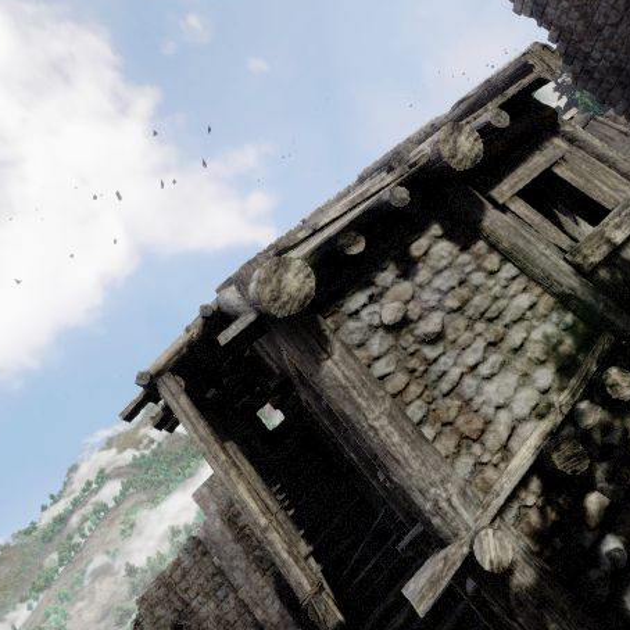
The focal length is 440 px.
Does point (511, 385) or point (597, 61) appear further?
point (597, 61)

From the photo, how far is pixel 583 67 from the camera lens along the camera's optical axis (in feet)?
46.6

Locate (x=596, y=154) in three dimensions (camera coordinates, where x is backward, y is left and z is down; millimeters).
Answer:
(-5579, -3854, -2200)

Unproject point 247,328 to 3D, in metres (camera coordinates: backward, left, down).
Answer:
(-4.81, 0.69, 0.12)

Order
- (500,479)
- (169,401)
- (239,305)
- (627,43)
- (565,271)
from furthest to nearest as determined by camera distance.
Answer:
1. (627,43)
2. (169,401)
3. (239,305)
4. (565,271)
5. (500,479)

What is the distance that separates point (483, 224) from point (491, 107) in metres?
1.53

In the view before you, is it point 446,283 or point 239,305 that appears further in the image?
point 239,305

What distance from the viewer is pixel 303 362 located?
15.2ft

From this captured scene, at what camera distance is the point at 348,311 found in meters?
4.87

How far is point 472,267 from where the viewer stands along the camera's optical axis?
4.97 metres

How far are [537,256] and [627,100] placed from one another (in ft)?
45.9

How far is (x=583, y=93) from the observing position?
51.5m

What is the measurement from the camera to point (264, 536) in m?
8.65

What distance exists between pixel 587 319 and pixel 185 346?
8028 millimetres

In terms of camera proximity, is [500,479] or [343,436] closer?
[500,479]

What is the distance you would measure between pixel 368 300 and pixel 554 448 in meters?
2.28

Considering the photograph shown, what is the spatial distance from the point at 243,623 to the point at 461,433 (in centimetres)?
2017

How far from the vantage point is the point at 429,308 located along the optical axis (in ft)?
15.8

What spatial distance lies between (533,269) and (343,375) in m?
2.48

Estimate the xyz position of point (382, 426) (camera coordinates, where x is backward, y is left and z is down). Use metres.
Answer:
(-4.20, -0.65, 1.02)

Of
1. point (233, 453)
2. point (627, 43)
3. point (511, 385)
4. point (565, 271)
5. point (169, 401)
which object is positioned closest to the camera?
point (511, 385)

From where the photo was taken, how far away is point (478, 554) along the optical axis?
3.62m

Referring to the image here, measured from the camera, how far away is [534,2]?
1369 cm
